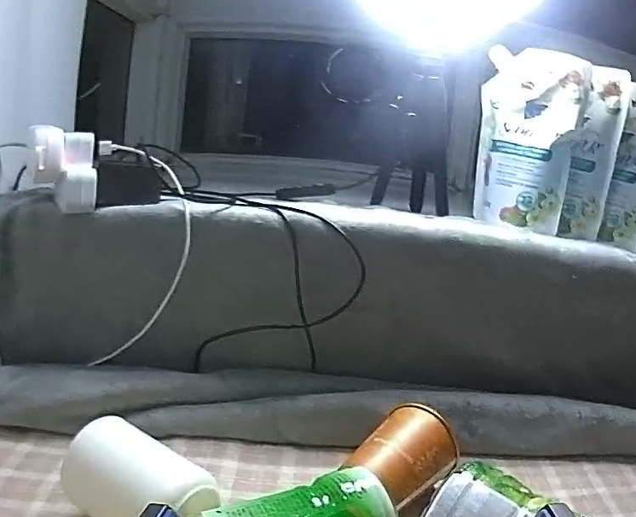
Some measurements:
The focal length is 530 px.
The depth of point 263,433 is 44 centimetres.
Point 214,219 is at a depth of 45 centimetres.
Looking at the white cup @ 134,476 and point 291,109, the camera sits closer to the white cup @ 134,476.
